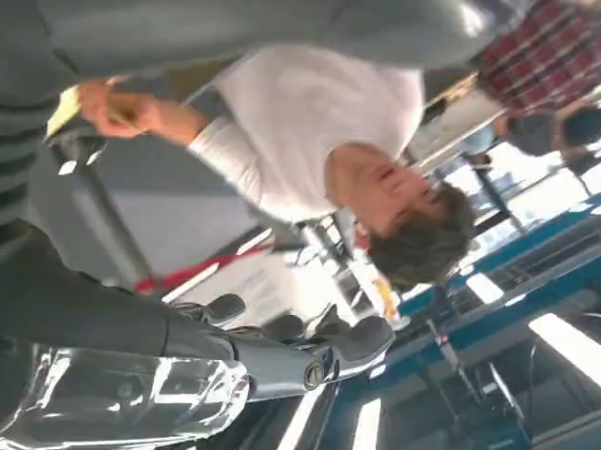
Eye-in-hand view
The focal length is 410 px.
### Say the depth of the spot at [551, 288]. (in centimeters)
357.8 cm

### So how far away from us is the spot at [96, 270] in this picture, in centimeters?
151.4 cm

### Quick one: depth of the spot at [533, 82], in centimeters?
175.5 cm

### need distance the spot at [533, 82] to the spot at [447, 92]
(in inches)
24.9 in

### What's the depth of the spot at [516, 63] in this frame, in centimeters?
176.1 cm

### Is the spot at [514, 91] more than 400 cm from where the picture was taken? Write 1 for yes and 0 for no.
0

